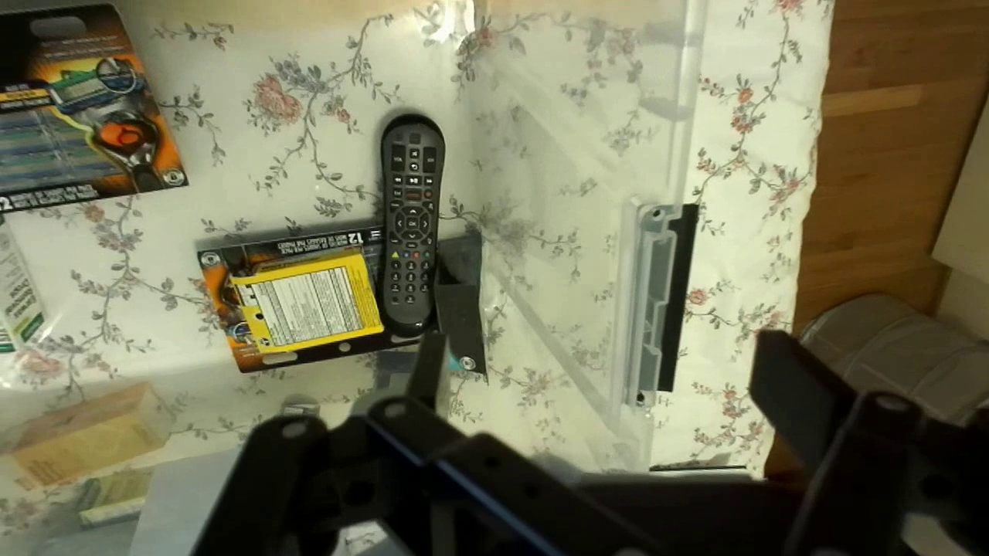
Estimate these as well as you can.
For the yellow box at pixel (308, 301) to get to the blue-and-orange packet at pixel (76, 108), it must be dragged across the image to the left.
to get centred horizontally in the frame, the orange-and-black packet at pixel (313, 354) needs to go right.
Moving the yellow box at pixel (308, 301) over to the tan box at pixel (88, 438) requires a horizontal shift in the frame to the left.
The orange-and-black packet at pixel (313, 354) is the target; the vertical direction the black remote needs to travel in the image is down.
direction to move the tan box at pixel (88, 438) to reach the black remote, left or right: right
Sliding the blue-and-orange packet at pixel (76, 108) over to the orange-and-black packet at pixel (313, 354) would move it in the image in this vertical direction: down.
